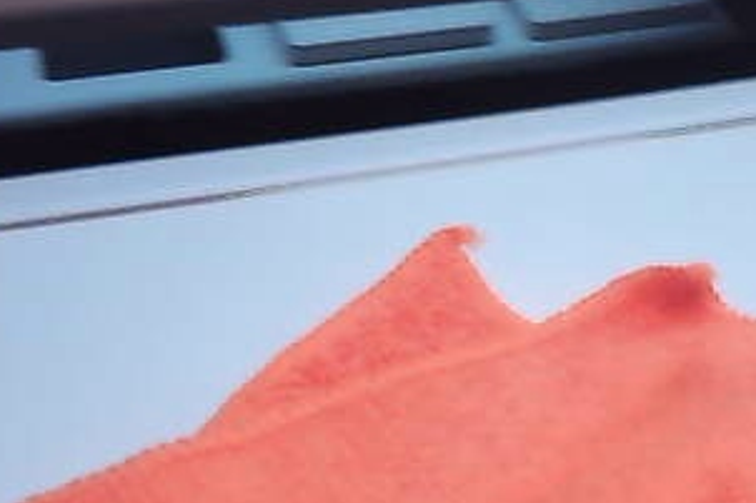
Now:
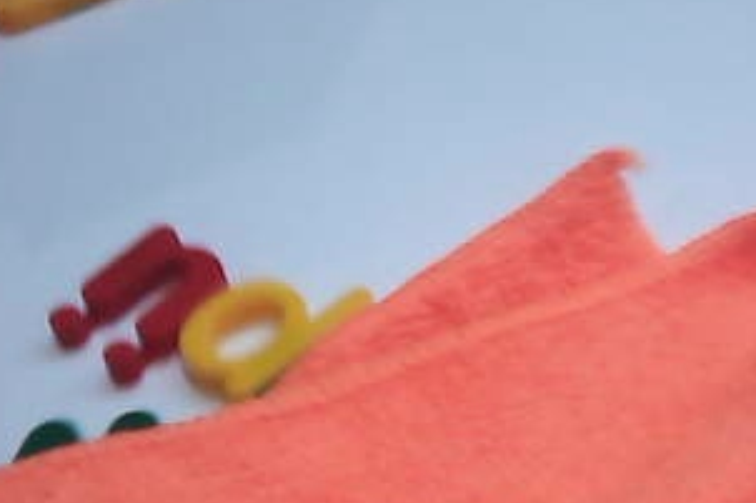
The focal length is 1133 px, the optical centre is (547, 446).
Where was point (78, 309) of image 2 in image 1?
out of view
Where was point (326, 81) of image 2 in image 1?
out of view
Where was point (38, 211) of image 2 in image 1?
out of view
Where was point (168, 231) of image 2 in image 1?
out of view
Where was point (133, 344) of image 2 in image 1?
out of view
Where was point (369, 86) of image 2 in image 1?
out of view
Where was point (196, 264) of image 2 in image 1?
out of view
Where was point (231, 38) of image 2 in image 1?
out of view
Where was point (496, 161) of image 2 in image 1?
out of view
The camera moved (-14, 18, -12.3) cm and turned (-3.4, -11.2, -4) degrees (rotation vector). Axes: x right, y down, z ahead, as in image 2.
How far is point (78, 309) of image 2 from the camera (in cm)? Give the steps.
Match in image 1: out of view, so can't triangulate
Depth by eye ≈ 20.6 cm
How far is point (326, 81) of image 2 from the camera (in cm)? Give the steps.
Match in image 1: out of view, so can't triangulate
Depth by eye ≈ 24.6 cm
